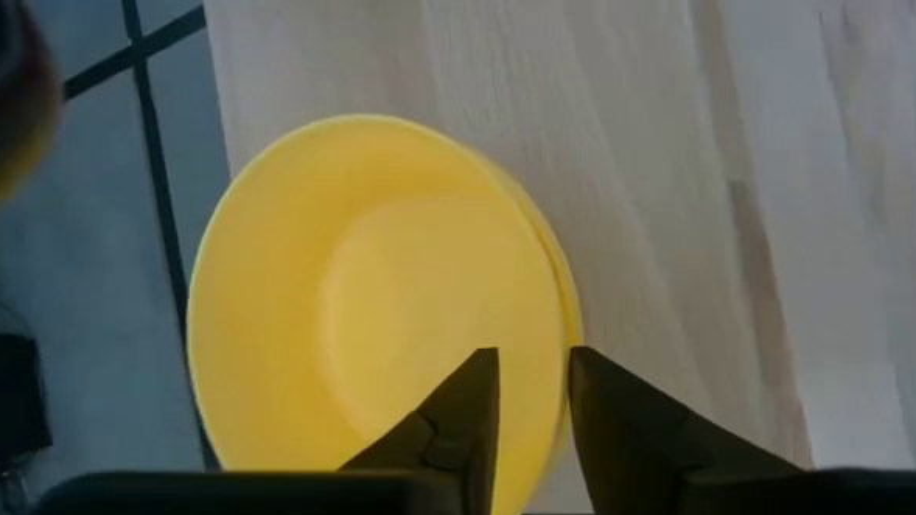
How far do I shift left or right to line up with the yellow bowl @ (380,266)?
A) right 0.05 metres B) left 0.05 metres
=> B) left 0.05 metres
How much farther forward along the gripper's axis is the yellow bowl than the fingertips?
A) 0.04 metres B) 0.07 metres
=> B) 0.07 metres
